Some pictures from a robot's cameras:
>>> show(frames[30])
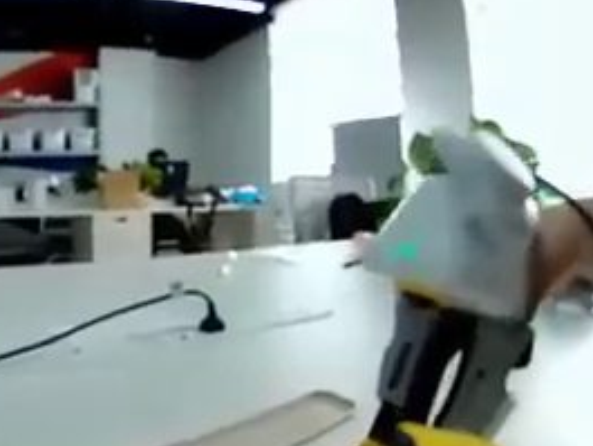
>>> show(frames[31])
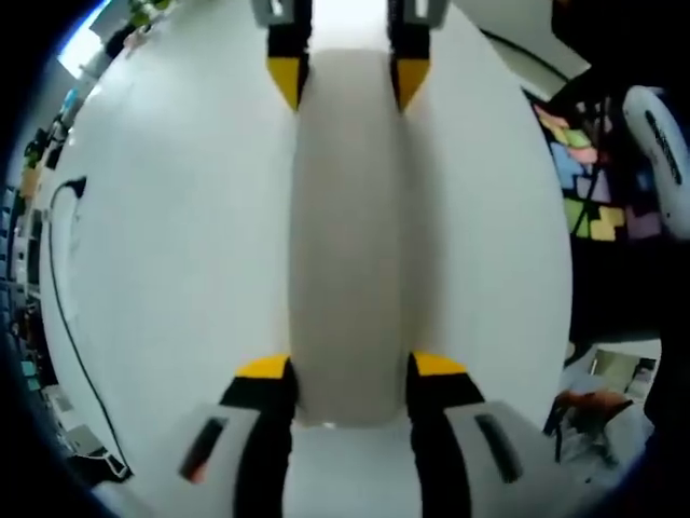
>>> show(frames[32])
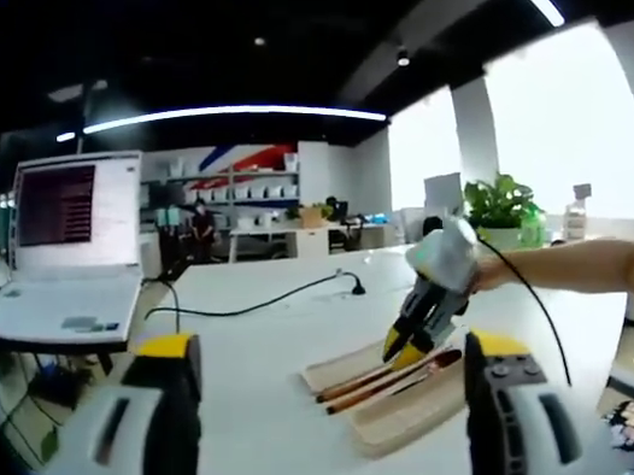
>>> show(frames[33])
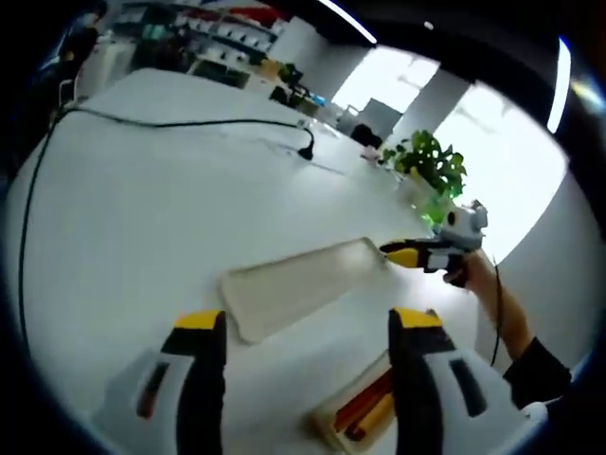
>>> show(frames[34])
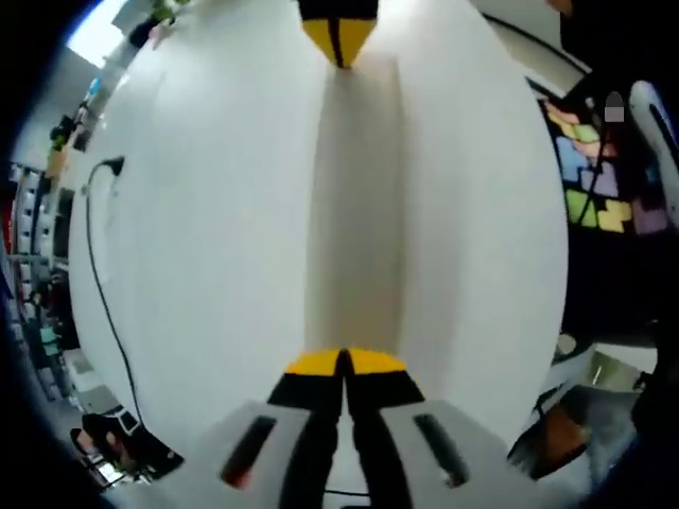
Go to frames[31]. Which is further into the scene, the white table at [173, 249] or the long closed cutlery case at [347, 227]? The white table is the more distant one.
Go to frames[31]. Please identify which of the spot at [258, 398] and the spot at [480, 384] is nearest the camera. The spot at [258, 398] sits closer.
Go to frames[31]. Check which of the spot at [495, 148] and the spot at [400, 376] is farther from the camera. The spot at [495, 148] is farther.
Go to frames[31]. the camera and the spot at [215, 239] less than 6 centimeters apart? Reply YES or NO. NO
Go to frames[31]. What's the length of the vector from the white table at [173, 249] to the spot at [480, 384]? roughly 24 centimeters
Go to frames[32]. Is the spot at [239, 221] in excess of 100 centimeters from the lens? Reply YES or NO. YES
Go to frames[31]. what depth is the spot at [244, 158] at Around 13 centimeters.
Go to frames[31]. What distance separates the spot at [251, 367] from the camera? About 8 centimeters from the camera.
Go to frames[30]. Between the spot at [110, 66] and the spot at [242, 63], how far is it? Just about 153 centimeters.
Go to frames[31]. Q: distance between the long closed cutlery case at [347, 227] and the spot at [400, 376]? approx 7 centimeters
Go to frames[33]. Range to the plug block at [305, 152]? 41 centimeters, roughly.
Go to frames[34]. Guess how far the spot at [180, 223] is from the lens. About 17 centimeters from the camera.
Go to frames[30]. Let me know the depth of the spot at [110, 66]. The camera is 486 centimeters from the spot at [110, 66].
